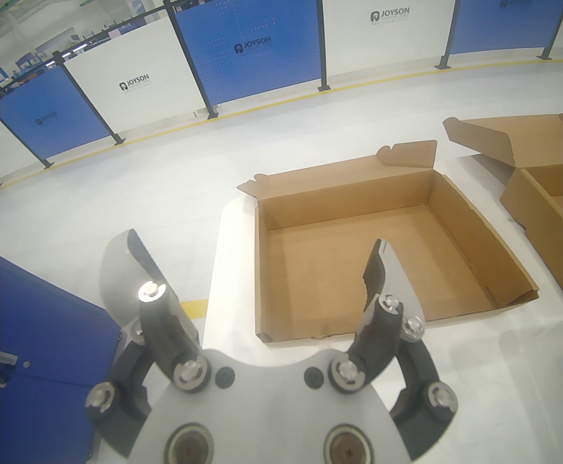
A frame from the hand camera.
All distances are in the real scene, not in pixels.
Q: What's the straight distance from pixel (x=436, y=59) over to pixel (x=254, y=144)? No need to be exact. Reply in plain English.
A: I'd say 2.7 meters.
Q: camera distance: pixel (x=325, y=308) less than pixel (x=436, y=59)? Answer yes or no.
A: Yes
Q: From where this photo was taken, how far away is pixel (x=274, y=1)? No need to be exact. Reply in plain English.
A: Around 2.1 meters.
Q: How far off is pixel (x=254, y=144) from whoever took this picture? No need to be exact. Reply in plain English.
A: Close to 2.2 meters.
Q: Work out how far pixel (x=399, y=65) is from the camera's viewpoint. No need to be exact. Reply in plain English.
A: Close to 2.6 meters.
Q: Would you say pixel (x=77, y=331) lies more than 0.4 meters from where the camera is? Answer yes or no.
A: Yes
